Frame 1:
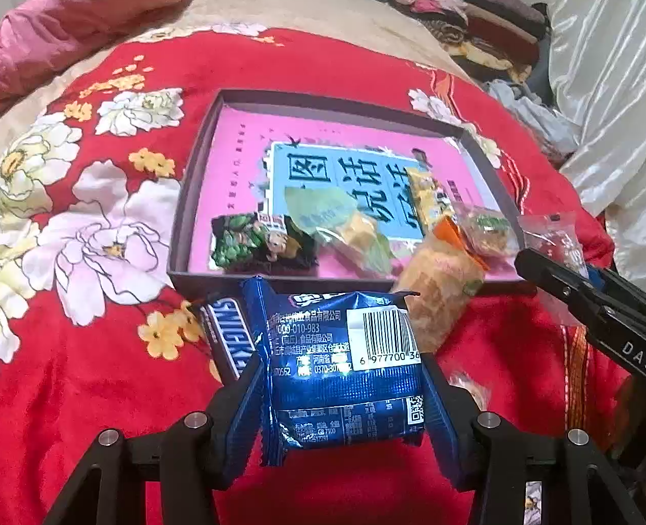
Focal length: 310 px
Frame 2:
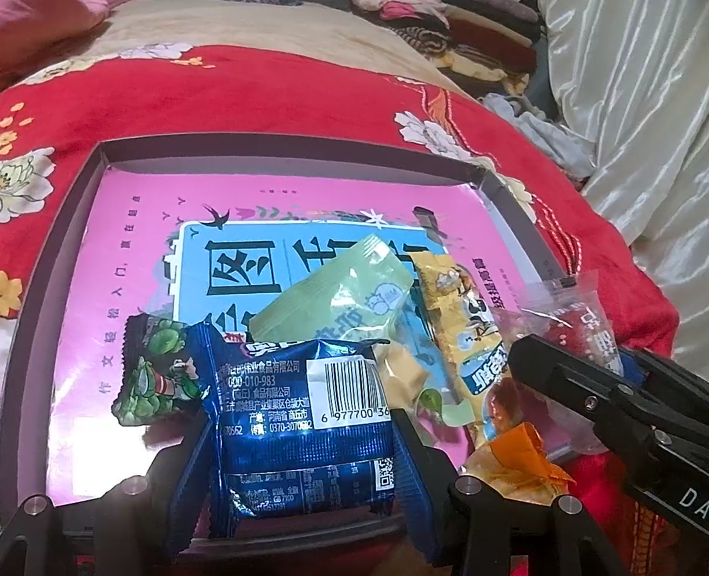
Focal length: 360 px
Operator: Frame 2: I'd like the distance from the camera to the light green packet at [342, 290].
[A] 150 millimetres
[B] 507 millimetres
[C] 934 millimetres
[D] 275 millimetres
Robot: [A] 150 millimetres
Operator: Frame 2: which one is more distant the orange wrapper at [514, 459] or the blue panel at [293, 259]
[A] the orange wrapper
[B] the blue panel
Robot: [B] the blue panel
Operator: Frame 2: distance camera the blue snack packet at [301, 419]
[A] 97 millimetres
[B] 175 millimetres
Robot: [A] 97 millimetres
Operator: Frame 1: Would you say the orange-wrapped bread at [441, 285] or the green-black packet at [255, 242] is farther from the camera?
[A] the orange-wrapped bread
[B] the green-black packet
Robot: [B] the green-black packet
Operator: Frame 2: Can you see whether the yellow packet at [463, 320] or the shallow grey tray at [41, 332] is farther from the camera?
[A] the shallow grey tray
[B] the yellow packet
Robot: [B] the yellow packet
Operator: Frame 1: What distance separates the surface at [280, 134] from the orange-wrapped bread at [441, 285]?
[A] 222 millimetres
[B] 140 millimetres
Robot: [A] 222 millimetres
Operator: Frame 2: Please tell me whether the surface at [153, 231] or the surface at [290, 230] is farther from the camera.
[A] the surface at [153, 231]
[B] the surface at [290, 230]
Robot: [B] the surface at [290, 230]
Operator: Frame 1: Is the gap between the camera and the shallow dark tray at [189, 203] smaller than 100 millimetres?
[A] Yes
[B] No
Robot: [B] No
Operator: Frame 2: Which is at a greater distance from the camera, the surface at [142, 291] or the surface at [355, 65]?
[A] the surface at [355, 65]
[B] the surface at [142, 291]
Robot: [A] the surface at [355, 65]
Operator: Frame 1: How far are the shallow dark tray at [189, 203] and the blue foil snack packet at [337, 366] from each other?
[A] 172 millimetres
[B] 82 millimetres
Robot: [A] 172 millimetres
